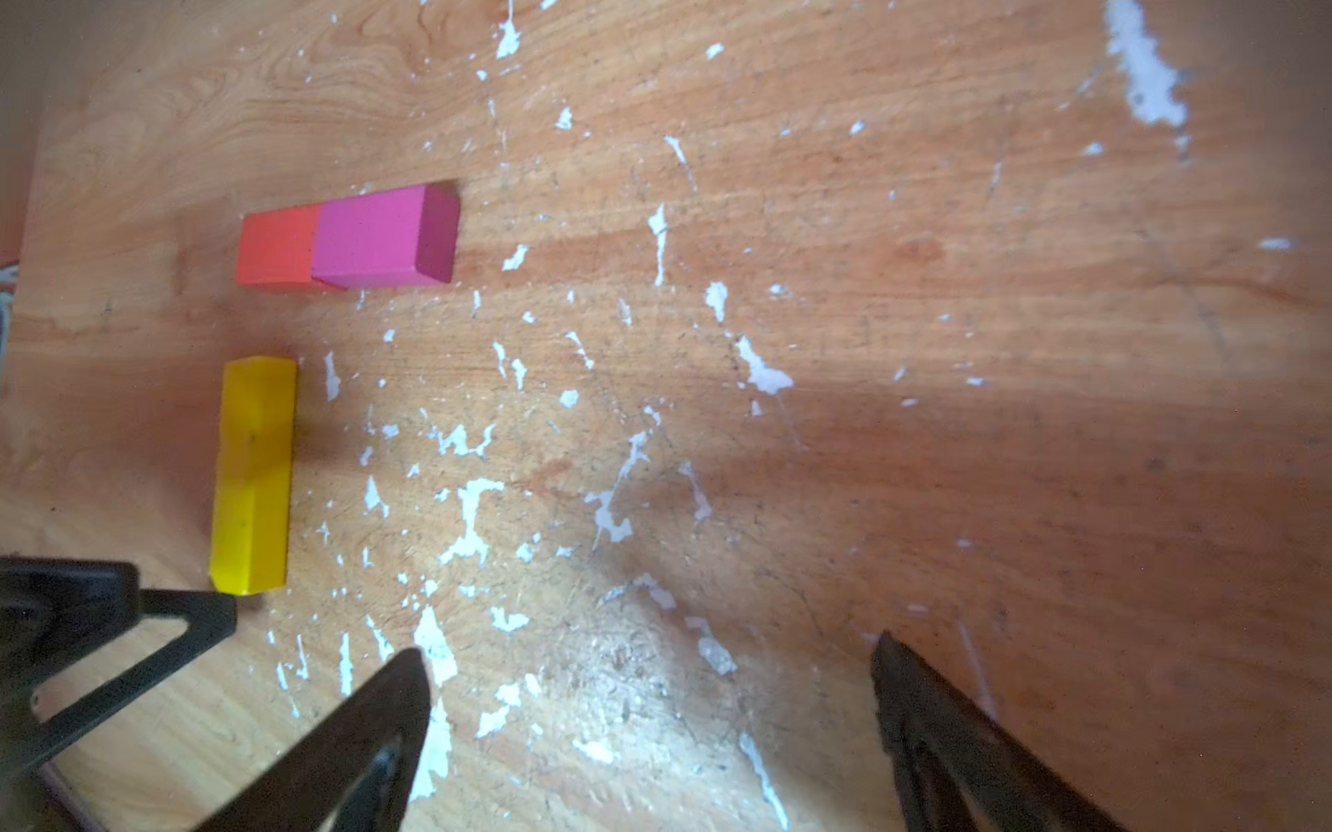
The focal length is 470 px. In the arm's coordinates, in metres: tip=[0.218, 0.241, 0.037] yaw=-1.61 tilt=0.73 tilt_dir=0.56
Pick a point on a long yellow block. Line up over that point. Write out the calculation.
Long yellow block: pixel (252, 495)
Going straight down, the gripper lands at: (701, 634)
Error right in the picture ≈ -0.189 m
Error up in the picture ≈ 0.027 m
Picture right, in the arm's axes = (cos(yaw), sin(yaw)) = (cos(-1.61), sin(-1.61)) = (-0.039, -0.999)
Picture up, in the arm's axes = (-sin(yaw), cos(yaw)) = (0.999, -0.039)
Move = error right * picture right + error up * picture up = -0.189 * (-0.039, -0.999) + 0.027 * (0.999, -0.039) = (0.034, 0.188) m
Goal = tip + move = (0.218, 0.241) + (0.034, 0.188) = (0.252, 0.429) m
Length of the move = sqrt(0.034^2 + 0.188^2) = 0.191 m
Lined up to begin with (within 0.02 m)? 0.191 >= 0.02, so no
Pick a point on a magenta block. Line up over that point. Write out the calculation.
Magenta block: pixel (386, 238)
Going straight down, the gripper lands at: (701, 634)
Error right in the picture ≈ -0.112 m
Error up in the picture ≈ 0.114 m
Picture right, in the arm's axes = (cos(yaw), sin(yaw)) = (cos(-1.61), sin(-1.61)) = (-0.039, -0.999)
Picture up, in the arm's axes = (-sin(yaw), cos(yaw)) = (0.999, -0.039)
Move = error right * picture right + error up * picture up = -0.112 * (-0.039, -0.999) + 0.114 * (0.999, -0.039) = (0.118, 0.107) m
Goal = tip + move = (0.218, 0.241) + (0.118, 0.107) = (0.336, 0.348) m
Length of the move = sqrt(0.118^2 + 0.107^2) = 0.159 m
Lined up to begin with (within 0.02 m)? 0.159 >= 0.02, so no
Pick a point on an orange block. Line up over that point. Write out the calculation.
Orange block: pixel (275, 255)
Going straight down, the gripper lands at: (701, 634)
Error right in the picture ≈ -0.184 m
Error up in the picture ≈ 0.120 m
Picture right, in the arm's axes = (cos(yaw), sin(yaw)) = (cos(-1.61), sin(-1.61)) = (-0.039, -0.999)
Picture up, in the arm's axes = (-sin(yaw), cos(yaw)) = (0.999, -0.039)
Move = error right * picture right + error up * picture up = -0.184 * (-0.039, -0.999) + 0.120 * (0.999, -0.039) = (0.127, 0.179) m
Goal = tip + move = (0.218, 0.241) + (0.127, 0.179) = (0.345, 0.420) m
Length of the move = sqrt(0.127^2 + 0.179^2) = 0.219 m
Lined up to begin with (within 0.02 m)? 0.219 >= 0.02, so no
